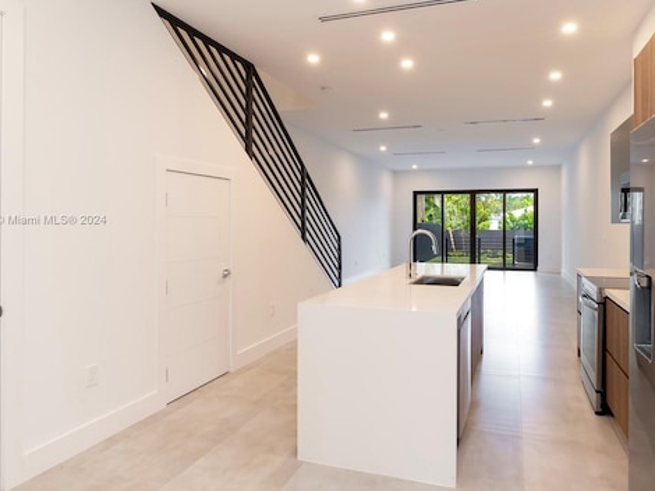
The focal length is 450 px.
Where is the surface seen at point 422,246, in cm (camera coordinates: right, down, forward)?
(288, 0, 1307)

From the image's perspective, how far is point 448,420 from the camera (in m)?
2.31

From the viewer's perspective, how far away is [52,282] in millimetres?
2741

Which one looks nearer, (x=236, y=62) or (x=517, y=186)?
(x=236, y=62)

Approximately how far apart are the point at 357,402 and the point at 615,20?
11.1ft

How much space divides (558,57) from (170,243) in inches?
151

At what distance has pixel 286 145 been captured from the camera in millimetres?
5858

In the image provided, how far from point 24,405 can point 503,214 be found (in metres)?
11.5

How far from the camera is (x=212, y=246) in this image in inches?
157

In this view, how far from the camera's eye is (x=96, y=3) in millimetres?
2902

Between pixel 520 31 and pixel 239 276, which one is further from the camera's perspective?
pixel 239 276

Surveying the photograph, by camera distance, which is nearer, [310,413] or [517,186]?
[310,413]

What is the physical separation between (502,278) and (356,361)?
8.84m

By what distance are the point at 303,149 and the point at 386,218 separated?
17.7ft

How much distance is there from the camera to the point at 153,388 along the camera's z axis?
11.3 ft

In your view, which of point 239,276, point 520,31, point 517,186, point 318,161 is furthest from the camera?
point 517,186

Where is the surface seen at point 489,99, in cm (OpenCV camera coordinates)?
(210, -188, 547)

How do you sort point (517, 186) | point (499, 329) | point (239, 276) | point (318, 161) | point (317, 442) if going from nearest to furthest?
point (317, 442) → point (239, 276) → point (499, 329) → point (318, 161) → point (517, 186)

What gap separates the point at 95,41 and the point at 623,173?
4012 mm

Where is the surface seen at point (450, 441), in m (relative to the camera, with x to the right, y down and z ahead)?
(0.65, 1.01, 2.32)

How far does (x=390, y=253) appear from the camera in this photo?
1321 cm

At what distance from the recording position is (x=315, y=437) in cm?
264

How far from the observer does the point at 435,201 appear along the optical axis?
1299cm
